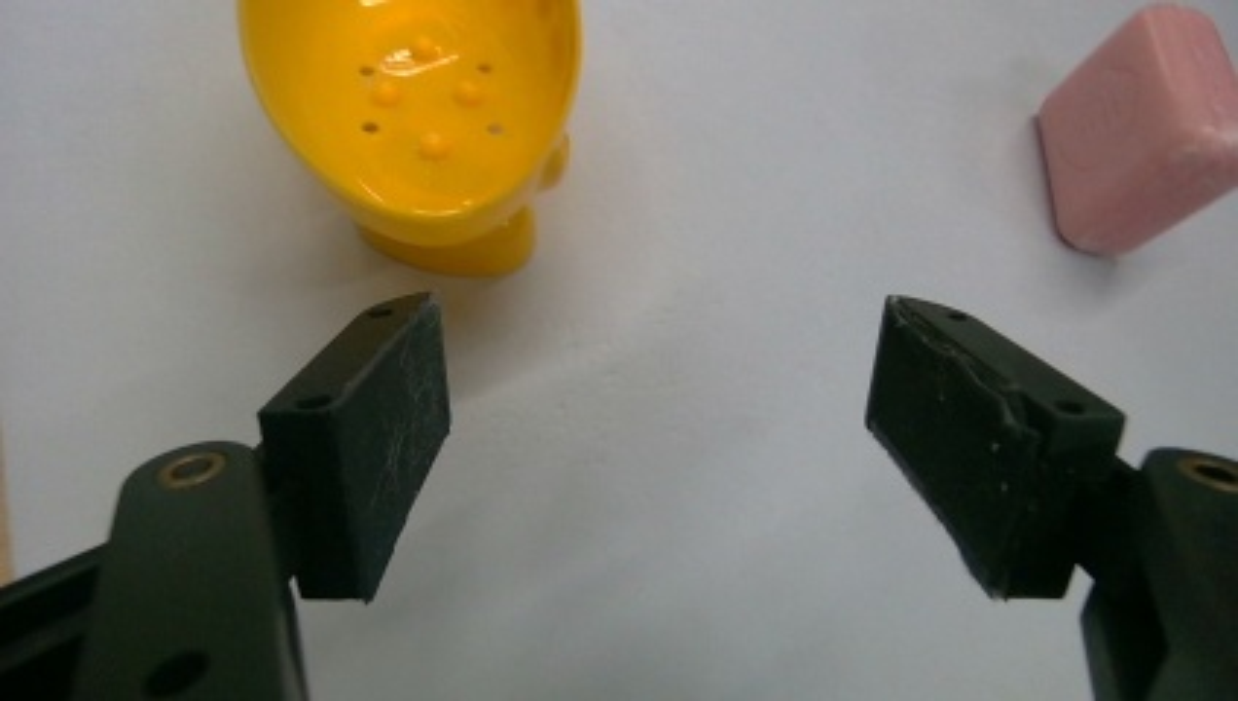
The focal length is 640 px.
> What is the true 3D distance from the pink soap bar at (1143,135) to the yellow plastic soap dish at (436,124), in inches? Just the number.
8.7
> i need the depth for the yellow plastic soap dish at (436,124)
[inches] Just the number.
6.5
